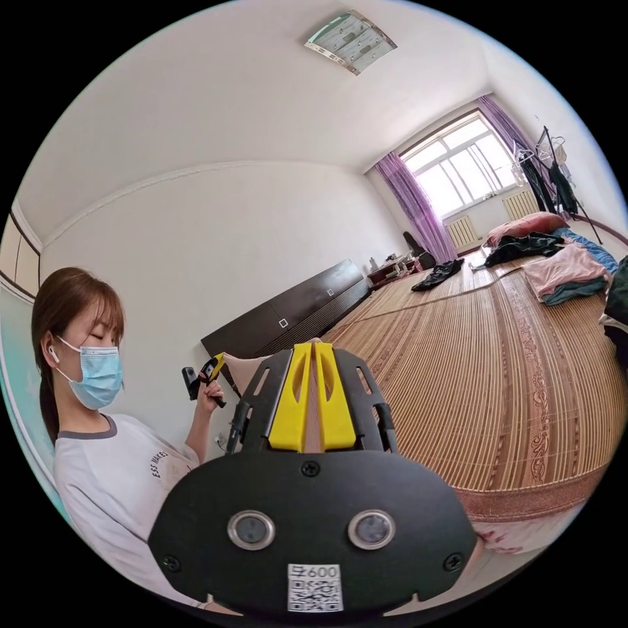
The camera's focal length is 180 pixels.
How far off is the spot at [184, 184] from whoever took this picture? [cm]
About 149.2 cm
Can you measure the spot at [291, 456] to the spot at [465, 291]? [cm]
About 128.2 cm
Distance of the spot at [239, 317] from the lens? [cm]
About 169.4 cm
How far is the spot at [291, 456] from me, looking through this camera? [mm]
About 47 mm
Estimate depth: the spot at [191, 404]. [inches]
About 52.1 in
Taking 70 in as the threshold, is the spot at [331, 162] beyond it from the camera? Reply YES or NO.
YES
